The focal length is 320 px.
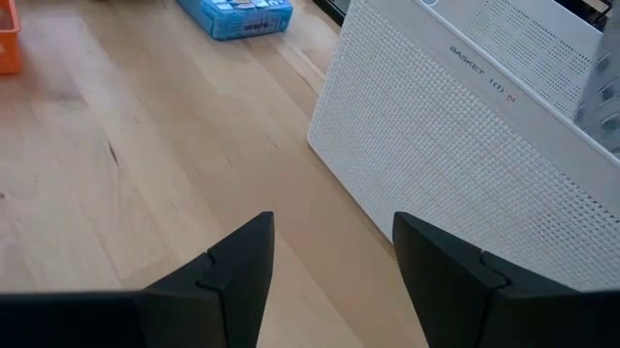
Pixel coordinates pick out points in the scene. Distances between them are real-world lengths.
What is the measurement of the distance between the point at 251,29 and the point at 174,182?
0.999 feet

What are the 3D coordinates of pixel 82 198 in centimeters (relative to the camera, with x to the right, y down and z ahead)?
(-20.4, 2.2, 28.0)

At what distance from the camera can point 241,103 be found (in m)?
0.416

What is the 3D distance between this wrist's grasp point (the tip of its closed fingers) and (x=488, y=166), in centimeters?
17.7

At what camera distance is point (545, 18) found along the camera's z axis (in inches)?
15.67

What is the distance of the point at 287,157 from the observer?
1.276ft

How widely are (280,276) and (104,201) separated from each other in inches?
6.95

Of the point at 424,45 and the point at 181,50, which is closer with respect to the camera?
the point at 424,45

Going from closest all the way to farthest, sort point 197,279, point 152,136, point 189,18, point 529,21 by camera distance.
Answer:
1. point 197,279
2. point 152,136
3. point 529,21
4. point 189,18

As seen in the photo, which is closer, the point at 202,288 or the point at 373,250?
the point at 202,288

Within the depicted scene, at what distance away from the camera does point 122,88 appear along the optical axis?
1.203 ft

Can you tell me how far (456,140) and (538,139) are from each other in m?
0.054

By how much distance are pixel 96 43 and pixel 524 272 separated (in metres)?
0.492

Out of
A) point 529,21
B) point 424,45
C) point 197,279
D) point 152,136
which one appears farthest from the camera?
point 529,21

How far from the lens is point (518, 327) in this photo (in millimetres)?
54

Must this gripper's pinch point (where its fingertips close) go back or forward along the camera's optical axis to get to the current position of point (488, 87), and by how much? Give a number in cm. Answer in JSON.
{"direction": "forward", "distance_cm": 10.1}

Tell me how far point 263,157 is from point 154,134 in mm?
123

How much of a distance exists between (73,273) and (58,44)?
288mm

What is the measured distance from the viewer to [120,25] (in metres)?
0.427

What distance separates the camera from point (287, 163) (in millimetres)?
383

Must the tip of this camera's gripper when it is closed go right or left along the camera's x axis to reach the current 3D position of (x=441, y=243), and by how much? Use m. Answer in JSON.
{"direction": "right", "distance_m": 0.023}

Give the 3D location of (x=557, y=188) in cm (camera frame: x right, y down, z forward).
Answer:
(16.3, 1.0, 20.5)

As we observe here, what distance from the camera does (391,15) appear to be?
9.49 inches

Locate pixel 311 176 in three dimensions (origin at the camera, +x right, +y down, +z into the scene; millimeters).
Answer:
(2, 3, 383)

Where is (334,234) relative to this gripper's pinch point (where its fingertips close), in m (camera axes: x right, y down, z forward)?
(0.017, 0.048, 0.239)

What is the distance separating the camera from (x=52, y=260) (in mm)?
246

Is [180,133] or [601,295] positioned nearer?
[601,295]
